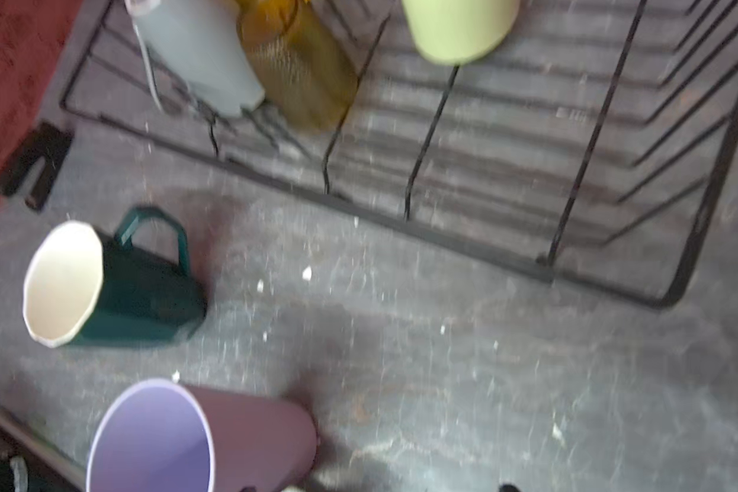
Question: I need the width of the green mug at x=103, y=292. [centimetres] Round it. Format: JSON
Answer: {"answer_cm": 8}

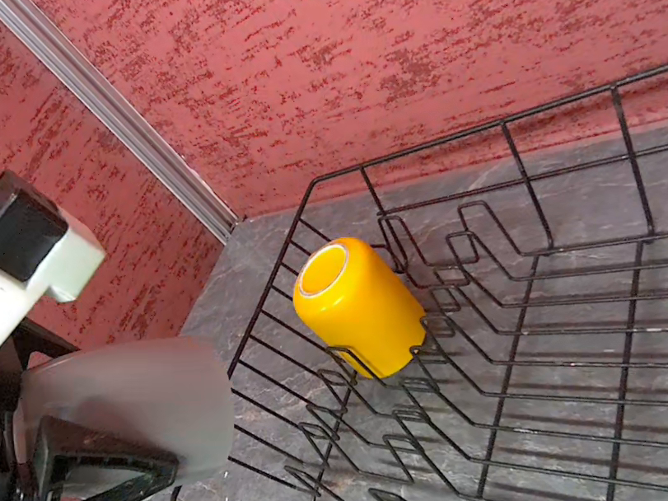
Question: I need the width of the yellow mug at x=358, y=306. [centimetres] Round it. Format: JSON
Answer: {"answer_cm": 8}

